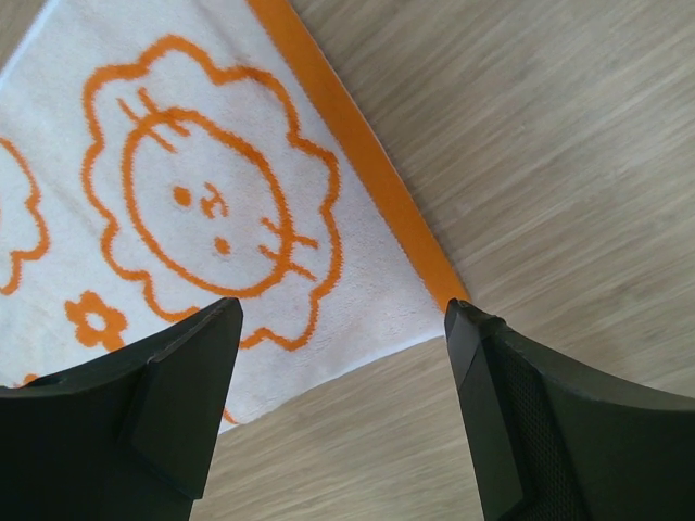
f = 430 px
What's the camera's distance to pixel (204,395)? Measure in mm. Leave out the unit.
114
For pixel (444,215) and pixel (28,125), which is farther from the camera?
pixel (28,125)
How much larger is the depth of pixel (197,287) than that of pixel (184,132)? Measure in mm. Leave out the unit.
40
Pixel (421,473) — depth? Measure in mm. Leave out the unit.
273
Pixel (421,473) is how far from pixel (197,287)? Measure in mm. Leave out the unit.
185
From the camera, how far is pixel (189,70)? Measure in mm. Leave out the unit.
195
